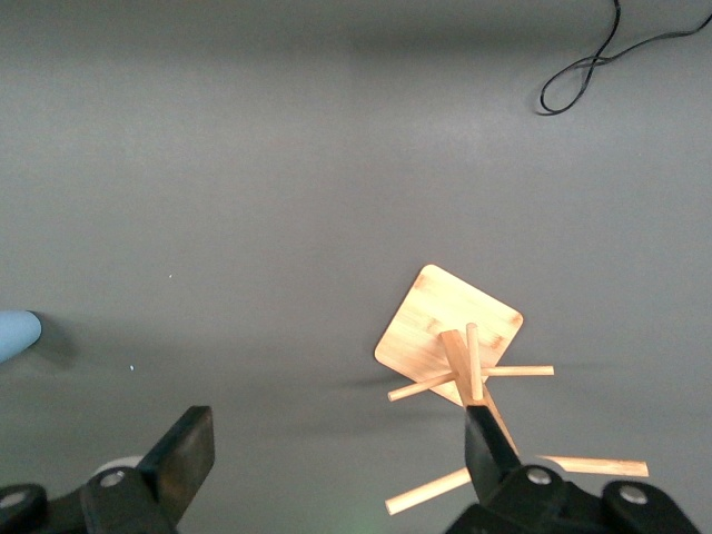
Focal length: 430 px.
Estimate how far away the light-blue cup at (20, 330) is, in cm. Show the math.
True size: about 6.1 cm
Endpoints: (20, 310), (20, 352)
Apparent size = 352 - 310 = 42 px
Distance = focal length * true size / apparent size = 430 * 6.1 / 42 = 62.5 cm
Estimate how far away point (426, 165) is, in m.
0.59
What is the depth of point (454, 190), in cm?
59.4
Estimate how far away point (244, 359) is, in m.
0.65
